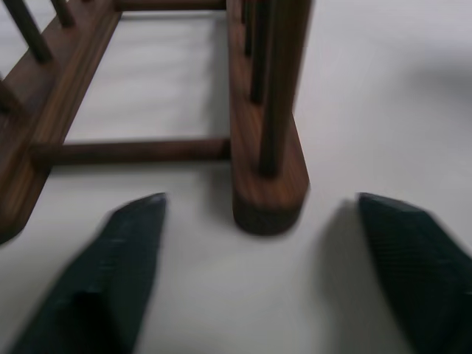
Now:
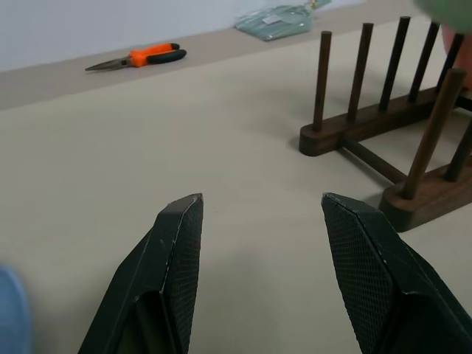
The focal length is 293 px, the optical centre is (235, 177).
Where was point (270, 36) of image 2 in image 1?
out of view
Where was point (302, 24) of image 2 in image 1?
out of view
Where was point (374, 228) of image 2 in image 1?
on the gripper
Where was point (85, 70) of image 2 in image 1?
out of view
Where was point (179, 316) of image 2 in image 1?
on the gripper
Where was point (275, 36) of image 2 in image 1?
out of view
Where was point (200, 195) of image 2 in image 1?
on the gripper
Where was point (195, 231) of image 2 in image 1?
on the gripper
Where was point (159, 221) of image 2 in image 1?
on the gripper
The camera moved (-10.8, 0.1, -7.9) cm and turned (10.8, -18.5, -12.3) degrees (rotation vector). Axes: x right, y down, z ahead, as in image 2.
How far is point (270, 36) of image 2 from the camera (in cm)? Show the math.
In image 1: out of view, so can't triangulate
Depth ≈ 53.9 cm
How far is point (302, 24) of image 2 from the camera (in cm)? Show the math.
In image 1: out of view, so can't triangulate
Depth ≈ 55.2 cm
